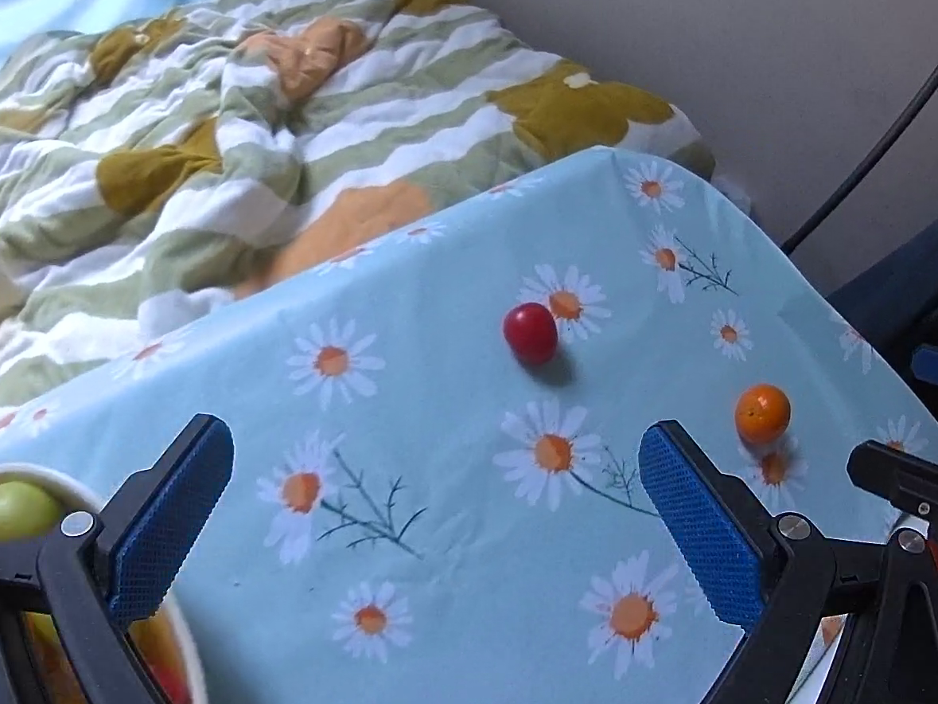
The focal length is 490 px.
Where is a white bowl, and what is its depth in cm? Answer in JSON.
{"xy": [43, 478], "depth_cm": 17.0}
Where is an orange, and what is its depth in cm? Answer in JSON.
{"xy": [762, 411], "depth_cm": 23.8}
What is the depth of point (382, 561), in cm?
20.8
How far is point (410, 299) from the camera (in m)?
0.298
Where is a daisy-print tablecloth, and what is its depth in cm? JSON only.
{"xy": [441, 575], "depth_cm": 20.6}
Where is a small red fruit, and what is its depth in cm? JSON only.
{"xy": [529, 334], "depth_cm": 26.6}
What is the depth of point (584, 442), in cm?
25.3
